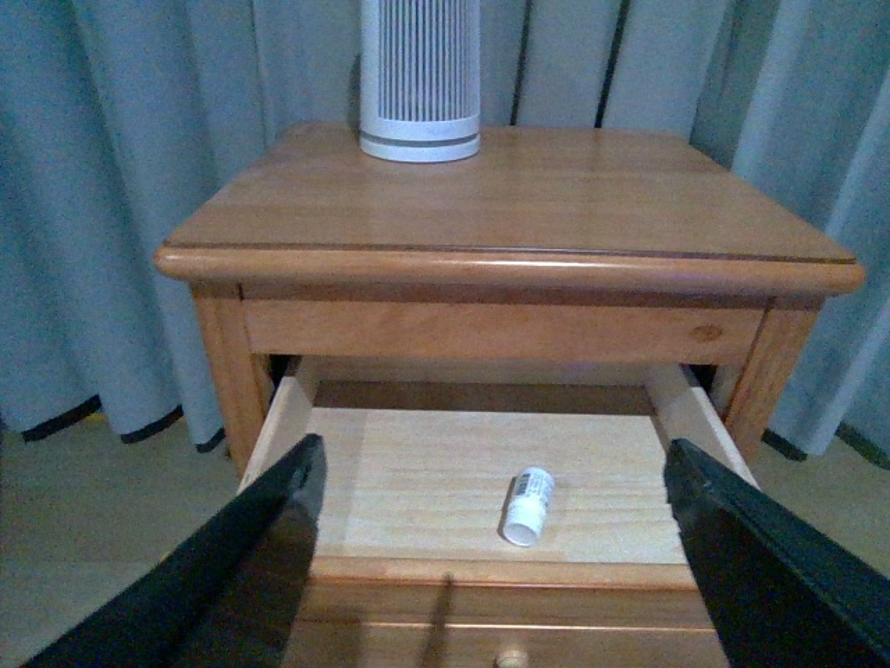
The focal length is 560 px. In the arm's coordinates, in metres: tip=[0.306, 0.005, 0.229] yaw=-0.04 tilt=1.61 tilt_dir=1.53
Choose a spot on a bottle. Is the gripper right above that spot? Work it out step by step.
Bottle: pixel (527, 504)
Going straight down, the gripper lands: below the picture
Offset right in the picture ~ 0.063 m
Offset up in the picture ~ 0.234 m
Picture right, in the arm's axes = (cos(yaw), sin(yaw)) = (cos(-0.04), sin(-0.04)) = (0.999, -0.040)
Picture up, in the arm's axes = (-sin(yaw), cos(yaw)) = (0.040, 0.999)
Move = offset right * picture right + offset up * picture up = 0.063 * (0.999, -0.040) + 0.234 * (0.040, 0.999) = (0.072, 0.231) m
New position = tip + move = (0.306, 0.005) + (0.072, 0.231) = (0.378, 0.236) m
Distance to move = sqrt(0.072**2 + 0.231**2) = 0.242 m
Lined up (within 0.02 m)? 0.242 >= 0.02, so no
